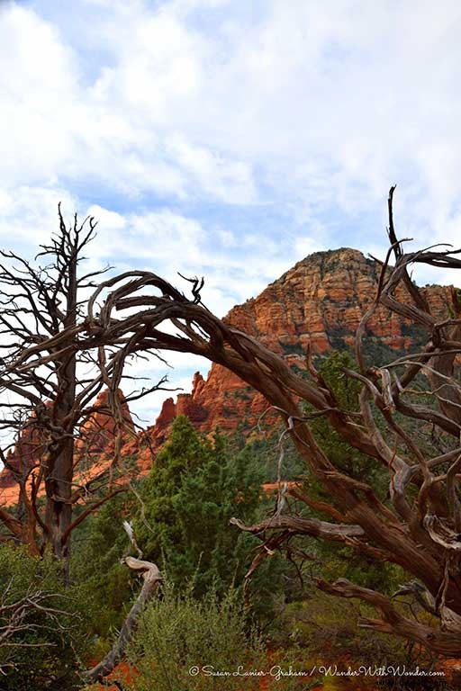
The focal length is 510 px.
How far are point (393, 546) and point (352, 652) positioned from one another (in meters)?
5.48

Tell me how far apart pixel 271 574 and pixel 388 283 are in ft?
29.7

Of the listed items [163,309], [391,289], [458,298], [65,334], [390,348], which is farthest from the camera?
[390,348]

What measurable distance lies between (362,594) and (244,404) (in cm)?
7504

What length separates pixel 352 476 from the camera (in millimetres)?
12539

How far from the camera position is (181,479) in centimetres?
1363

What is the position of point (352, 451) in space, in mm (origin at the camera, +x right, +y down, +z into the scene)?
(3068, 2660, 12914)

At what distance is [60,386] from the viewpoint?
8.05 m

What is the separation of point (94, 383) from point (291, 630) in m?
8.59

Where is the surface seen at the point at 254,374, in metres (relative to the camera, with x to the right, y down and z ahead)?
(0.20, 0.24, 4.29)

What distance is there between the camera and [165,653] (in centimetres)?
434

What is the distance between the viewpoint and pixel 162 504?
44.7ft

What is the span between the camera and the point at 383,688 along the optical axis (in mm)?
7543

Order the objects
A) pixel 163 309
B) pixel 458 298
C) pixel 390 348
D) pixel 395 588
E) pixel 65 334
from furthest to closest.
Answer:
1. pixel 390 348
2. pixel 395 588
3. pixel 458 298
4. pixel 163 309
5. pixel 65 334

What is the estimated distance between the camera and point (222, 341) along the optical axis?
4.16m

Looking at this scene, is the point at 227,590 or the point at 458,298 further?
the point at 227,590

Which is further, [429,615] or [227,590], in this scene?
[227,590]

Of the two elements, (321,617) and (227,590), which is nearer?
(321,617)

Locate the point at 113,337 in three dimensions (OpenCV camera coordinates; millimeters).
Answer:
(-804, -53, 3543)

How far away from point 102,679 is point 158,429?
6727 cm

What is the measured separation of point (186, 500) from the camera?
12.1 m

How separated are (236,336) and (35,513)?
551cm

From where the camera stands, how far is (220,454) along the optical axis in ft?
45.5
